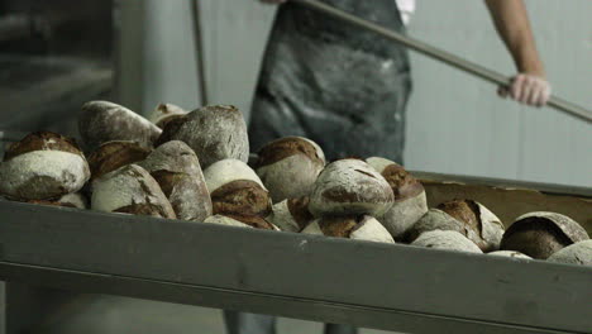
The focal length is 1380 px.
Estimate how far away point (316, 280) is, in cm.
270.4
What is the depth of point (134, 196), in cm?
293.8
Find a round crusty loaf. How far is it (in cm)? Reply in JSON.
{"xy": [463, 223], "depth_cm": 311.0}
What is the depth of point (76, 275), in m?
2.846
